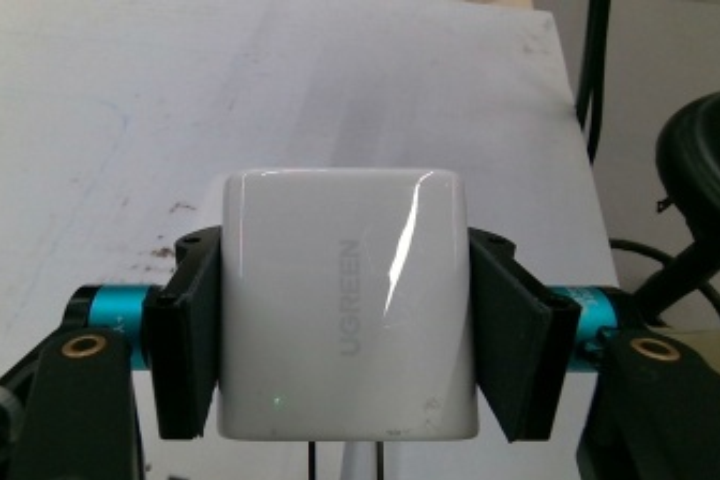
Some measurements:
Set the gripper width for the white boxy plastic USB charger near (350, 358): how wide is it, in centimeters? 4.6 cm
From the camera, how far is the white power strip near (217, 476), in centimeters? 16.2 cm
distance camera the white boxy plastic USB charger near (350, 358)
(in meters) 0.086 m
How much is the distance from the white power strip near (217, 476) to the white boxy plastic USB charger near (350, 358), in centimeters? 10.3 cm
